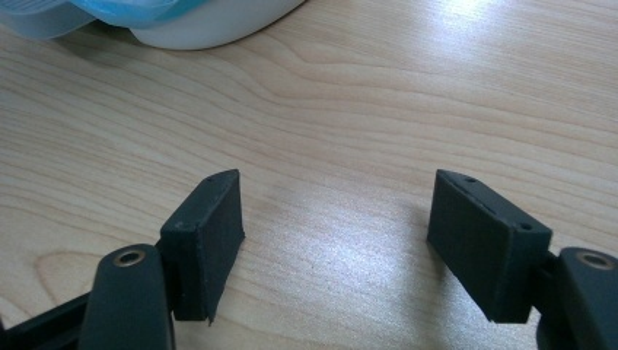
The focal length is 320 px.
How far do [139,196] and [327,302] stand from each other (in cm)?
7.6

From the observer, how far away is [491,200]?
0.073 m

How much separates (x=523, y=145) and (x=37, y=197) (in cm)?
18.5

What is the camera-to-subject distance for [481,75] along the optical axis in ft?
0.472

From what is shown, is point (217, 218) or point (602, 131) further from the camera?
point (602, 131)

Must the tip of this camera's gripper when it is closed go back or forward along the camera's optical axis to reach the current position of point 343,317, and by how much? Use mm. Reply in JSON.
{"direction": "back", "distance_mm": 18}

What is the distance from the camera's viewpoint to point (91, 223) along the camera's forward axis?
0.109 m

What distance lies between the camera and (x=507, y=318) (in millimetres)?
66

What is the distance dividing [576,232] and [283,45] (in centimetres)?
14.1

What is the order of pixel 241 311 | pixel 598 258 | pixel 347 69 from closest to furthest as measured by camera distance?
1. pixel 598 258
2. pixel 241 311
3. pixel 347 69

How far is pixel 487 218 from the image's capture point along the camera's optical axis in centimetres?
6.9

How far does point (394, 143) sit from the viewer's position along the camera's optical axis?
0.411 feet

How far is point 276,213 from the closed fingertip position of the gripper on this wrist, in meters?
0.021

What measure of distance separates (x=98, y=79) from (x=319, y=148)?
108 millimetres

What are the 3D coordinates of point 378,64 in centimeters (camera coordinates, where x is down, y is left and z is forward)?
(-5.1, -3.3, 14.8)

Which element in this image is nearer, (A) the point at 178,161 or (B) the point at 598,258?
(B) the point at 598,258

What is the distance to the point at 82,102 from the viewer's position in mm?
137

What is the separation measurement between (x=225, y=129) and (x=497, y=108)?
115 millimetres

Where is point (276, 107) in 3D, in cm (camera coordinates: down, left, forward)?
(-2.9, 1.4, 13.5)

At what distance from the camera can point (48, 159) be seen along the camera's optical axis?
0.122m

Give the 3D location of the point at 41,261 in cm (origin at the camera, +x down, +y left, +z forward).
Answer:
(2.8, 8.7, 10.2)

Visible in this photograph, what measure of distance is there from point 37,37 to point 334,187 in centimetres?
13.4

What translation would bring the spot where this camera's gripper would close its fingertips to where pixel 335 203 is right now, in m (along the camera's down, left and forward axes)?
(0.004, -0.001, 0.000)

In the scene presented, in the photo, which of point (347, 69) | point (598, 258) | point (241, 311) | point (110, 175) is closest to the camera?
point (598, 258)

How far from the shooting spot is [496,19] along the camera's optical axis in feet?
0.537

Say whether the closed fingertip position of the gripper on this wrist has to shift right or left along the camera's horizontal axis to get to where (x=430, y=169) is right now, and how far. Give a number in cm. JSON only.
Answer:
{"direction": "right", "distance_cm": 3.7}
